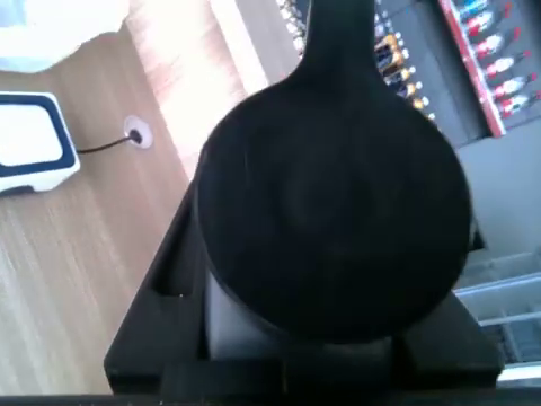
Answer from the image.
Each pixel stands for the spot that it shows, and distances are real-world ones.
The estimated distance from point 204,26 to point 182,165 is 18.8 cm.
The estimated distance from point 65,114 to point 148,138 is 12.6 cm.
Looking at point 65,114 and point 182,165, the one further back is point 182,165.
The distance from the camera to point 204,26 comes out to 46.8 cm.
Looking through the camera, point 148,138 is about 51.7 cm away.
